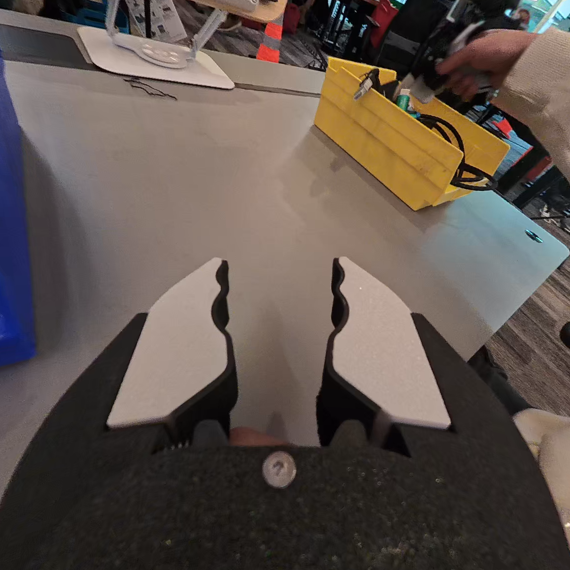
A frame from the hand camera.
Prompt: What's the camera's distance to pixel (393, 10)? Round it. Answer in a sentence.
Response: Seen from the camera, pixel (393, 10) lies at a depth of 230 centimetres.

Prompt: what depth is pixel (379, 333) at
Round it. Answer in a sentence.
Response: The estimated depth of pixel (379, 333) from the camera is 8 centimetres.

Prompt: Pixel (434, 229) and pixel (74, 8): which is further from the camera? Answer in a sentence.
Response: In terms of distance to the camera, between pixel (434, 229) and pixel (74, 8) the larger belongs to pixel (74, 8).

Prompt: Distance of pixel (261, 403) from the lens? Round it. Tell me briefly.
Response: Looking through the camera, pixel (261, 403) is about 19 centimetres away.

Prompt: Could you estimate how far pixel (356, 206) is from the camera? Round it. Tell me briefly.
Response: Pixel (356, 206) appears at a camera distance of 39 centimetres.

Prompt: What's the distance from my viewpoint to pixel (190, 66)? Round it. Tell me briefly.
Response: From the lens, pixel (190, 66) is about 50 centimetres away.

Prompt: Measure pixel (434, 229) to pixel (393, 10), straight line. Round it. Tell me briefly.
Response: The Euclidean distance from pixel (434, 229) to pixel (393, 10) measures 303 centimetres.

